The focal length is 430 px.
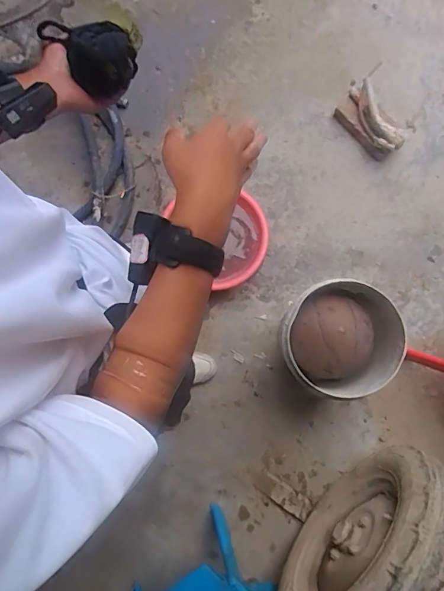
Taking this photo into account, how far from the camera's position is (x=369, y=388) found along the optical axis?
3.476 ft

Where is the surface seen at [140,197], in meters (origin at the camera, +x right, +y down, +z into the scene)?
(-0.281, -0.335, 1.476)

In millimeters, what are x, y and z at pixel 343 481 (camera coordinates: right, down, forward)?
(372, 572, 1324)

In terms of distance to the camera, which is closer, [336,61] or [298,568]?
[298,568]

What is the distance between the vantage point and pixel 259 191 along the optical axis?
1496 mm

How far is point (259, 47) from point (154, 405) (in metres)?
1.53

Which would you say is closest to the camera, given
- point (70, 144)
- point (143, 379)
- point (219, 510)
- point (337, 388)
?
point (143, 379)

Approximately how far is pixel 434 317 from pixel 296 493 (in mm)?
727

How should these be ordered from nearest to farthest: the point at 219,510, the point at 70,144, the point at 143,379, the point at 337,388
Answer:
the point at 143,379
the point at 337,388
the point at 219,510
the point at 70,144

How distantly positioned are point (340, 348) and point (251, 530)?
2.303 feet

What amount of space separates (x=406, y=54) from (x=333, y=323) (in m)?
1.12

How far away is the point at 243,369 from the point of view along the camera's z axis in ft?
4.65

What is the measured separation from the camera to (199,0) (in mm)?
1549

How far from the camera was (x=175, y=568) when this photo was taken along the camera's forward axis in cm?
142.2

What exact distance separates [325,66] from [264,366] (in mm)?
1059

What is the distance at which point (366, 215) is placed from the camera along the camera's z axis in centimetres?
147.1

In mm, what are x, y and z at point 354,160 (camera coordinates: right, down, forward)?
(457, -467, 1488)

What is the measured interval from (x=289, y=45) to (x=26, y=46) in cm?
96.7

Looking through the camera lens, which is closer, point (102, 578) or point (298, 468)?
point (298, 468)

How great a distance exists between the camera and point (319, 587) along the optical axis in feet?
3.51

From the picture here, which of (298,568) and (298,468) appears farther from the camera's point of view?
(298,468)

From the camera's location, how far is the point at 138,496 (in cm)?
139.2

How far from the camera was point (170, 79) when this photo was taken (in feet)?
5.06
